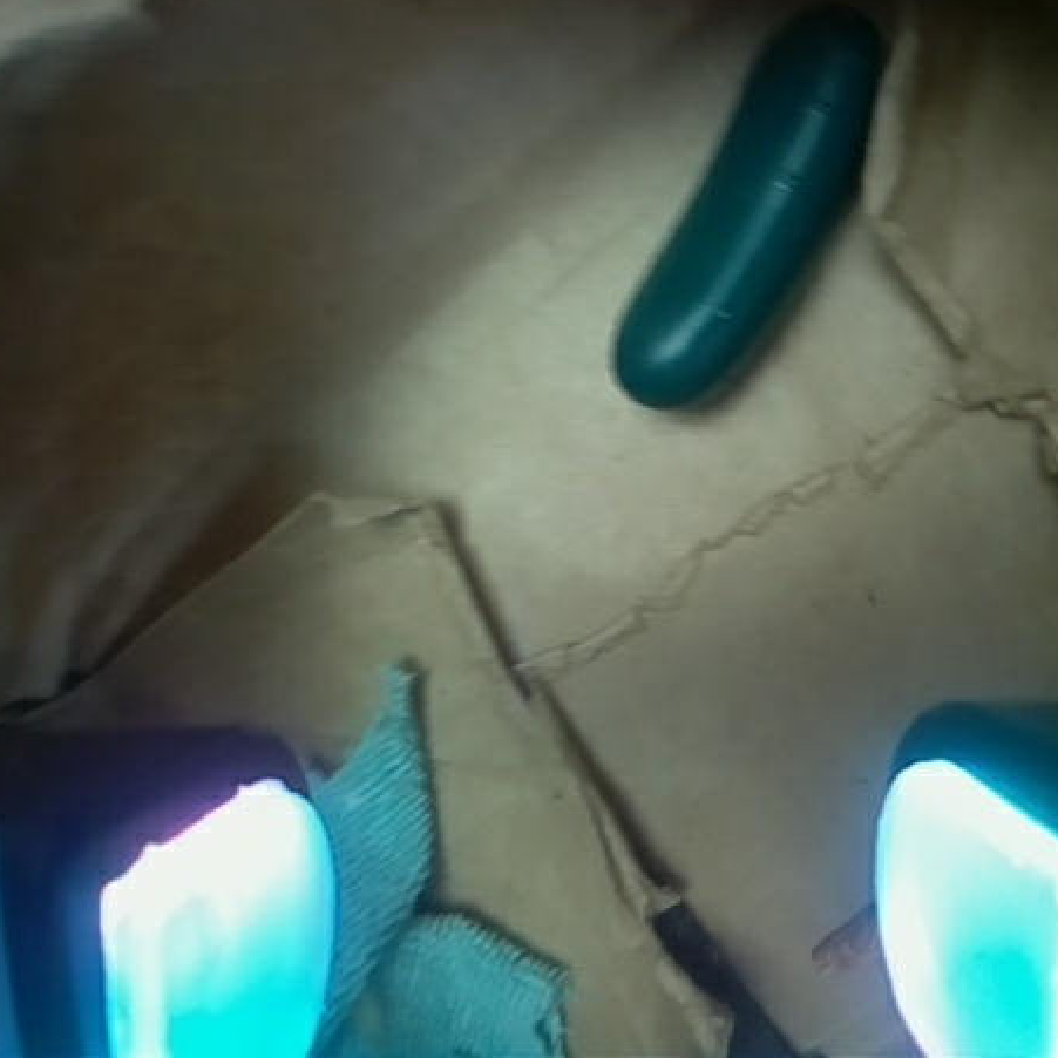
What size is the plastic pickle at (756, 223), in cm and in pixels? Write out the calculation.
Actual size ~ 7.2 cm
Edges: (660, 409), (864, 15)
Size in pixels = sqrt((864 - 660)**2 + (409 - 15)**2) = 444 px
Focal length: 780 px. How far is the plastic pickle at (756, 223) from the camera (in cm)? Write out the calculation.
Distance = focal length * actual size / size in pixels = 780 * 7.2 / 444 = 12.6 cm
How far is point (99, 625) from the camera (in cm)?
16.4
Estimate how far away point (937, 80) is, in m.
0.125
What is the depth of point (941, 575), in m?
0.138
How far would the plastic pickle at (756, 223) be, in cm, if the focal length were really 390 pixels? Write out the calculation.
Distance = focal length * actual size / size in pixels = 390 * 7.2 / 444 = 6.3 cm
